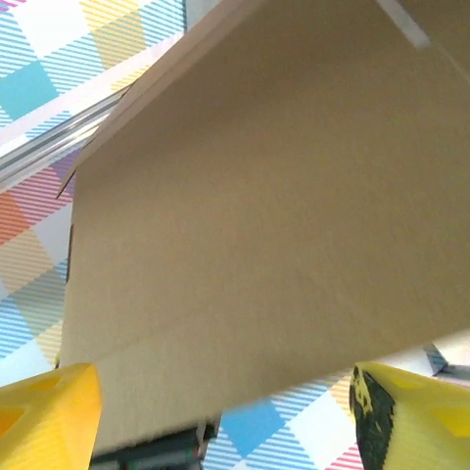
wrist-cam end effector alignment to the brown corrugated cardboard box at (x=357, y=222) ... 41 millimeters to the right; 25 millimeters up.
the brown corrugated cardboard box depth along approach from fingertips ... 39 millimeters.
